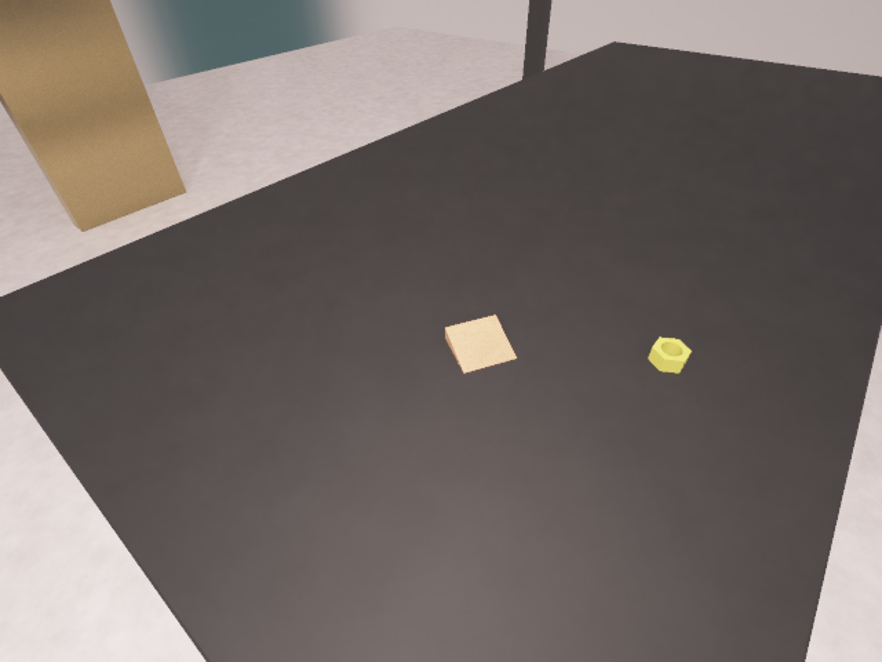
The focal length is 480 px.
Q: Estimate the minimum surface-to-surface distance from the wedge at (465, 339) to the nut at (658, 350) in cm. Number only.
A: 13.4
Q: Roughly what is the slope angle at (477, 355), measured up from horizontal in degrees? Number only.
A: 16
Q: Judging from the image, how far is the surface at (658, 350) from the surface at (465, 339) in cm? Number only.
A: 19.3
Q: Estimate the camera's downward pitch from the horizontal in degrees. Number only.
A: 42
